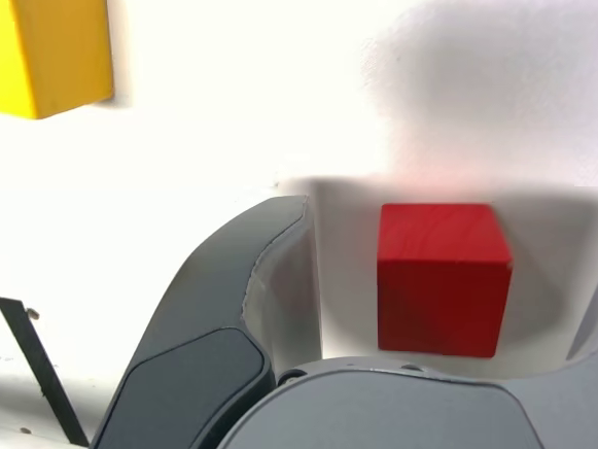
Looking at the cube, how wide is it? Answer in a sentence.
That'd be about 3.9 centimeters.
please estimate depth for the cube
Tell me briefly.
Somewhere near 12.4 centimeters.
